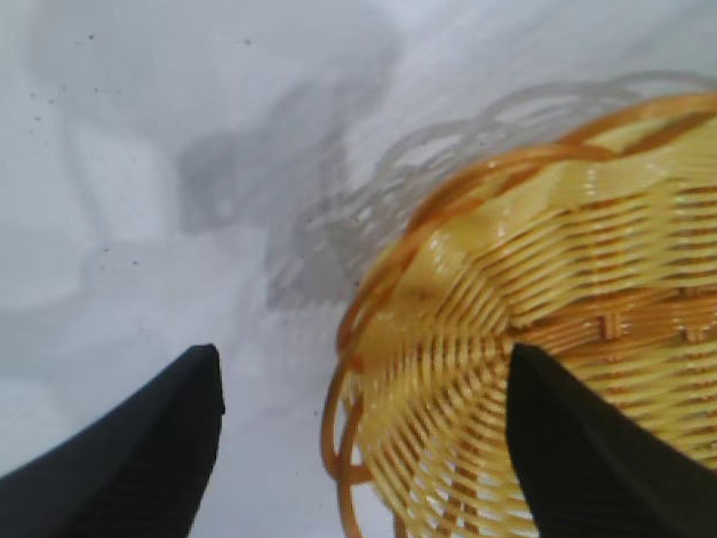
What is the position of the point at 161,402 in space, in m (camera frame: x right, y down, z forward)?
(-0.031, 0.021, 0.096)

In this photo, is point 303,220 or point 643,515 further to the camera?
point 303,220

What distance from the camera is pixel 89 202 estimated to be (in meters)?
0.148

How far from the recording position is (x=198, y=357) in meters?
0.113

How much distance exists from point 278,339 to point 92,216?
2.23 inches

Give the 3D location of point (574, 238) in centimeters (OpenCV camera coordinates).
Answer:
(5.0, -0.7, 13.5)

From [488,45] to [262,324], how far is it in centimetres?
9.1

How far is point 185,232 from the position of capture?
0.498 feet

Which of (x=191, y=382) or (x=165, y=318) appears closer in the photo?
(x=191, y=382)

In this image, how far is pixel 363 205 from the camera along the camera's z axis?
0.490 feet

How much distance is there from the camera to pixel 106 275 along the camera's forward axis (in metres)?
0.155

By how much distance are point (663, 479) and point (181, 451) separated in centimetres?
7.3

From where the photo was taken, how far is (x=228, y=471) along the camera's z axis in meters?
0.175

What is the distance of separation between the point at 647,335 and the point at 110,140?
5.45 inches

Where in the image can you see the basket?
(543, 338)

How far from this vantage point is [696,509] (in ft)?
0.223

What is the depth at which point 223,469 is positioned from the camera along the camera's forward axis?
0.175 metres

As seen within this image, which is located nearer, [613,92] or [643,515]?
[643,515]
